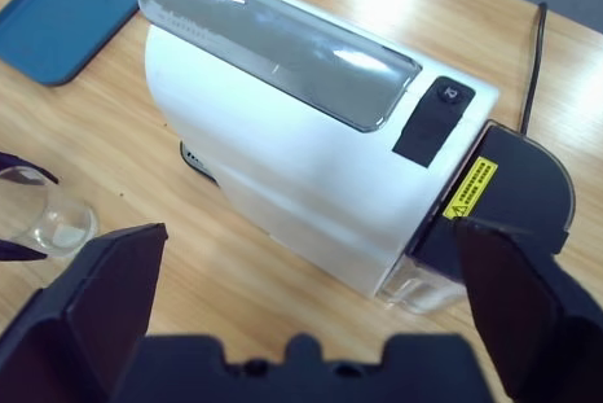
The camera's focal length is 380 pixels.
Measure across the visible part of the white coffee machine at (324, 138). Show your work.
True span ≈ 25.2 cm
Edges: (167, 118), (567, 171)
Span in pixels = sqrt((567 - 167)^2 + (171 - 118)^2) = 403 px
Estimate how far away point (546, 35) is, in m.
0.448
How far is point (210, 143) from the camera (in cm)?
25.8
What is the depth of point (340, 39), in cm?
20.3
